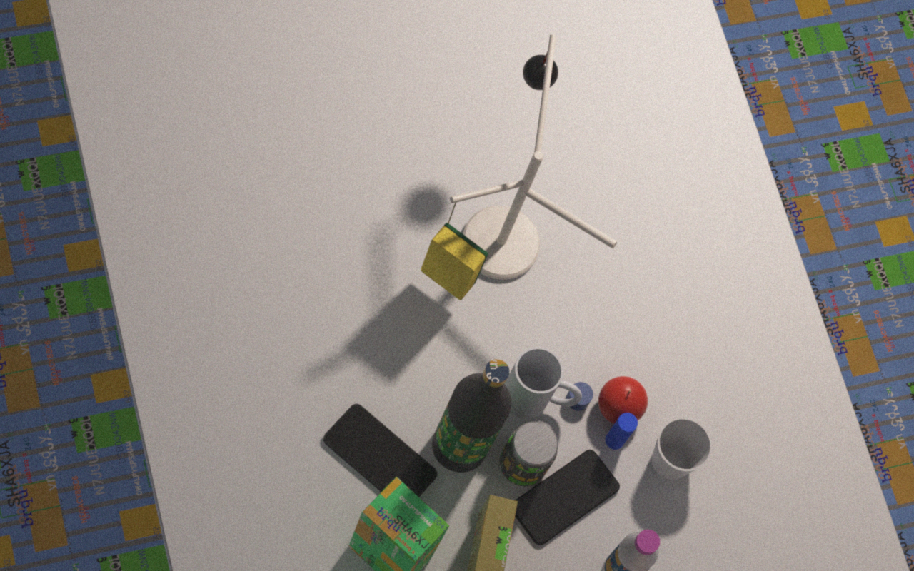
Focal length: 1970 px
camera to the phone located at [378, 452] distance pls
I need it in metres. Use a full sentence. The phone located at [378, 452] has a depth from the camera of 2.63 m.
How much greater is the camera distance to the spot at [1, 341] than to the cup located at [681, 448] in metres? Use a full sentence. The offset in depth of the spot at [1, 341] relative to the cup located at [681, 448] is 0.80 m.
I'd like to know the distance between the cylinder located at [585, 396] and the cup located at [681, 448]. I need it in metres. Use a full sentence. The cup located at [681, 448] lies at a distance from the cylinder located at [585, 396] of about 0.15 m.
